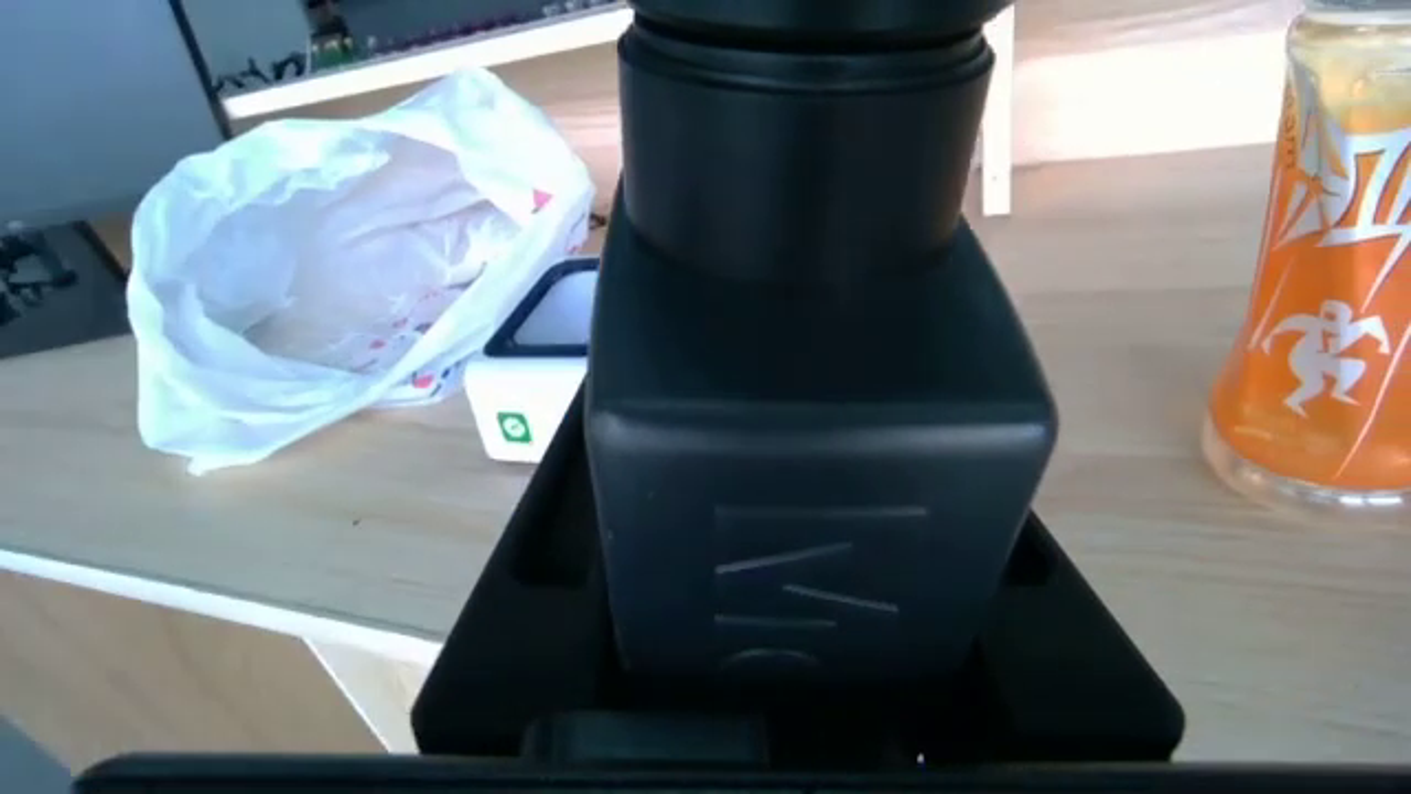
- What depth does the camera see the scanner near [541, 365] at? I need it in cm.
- Around 33.9 centimetres.
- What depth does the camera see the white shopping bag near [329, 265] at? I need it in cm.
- Around 63.6 centimetres.
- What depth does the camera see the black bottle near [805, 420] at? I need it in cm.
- Around 5.5 centimetres.
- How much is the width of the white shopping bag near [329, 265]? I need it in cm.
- The white shopping bag near [329, 265]: about 31.7 centimetres.
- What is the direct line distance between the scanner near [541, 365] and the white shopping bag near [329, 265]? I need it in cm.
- The distance is about 40.4 centimetres.
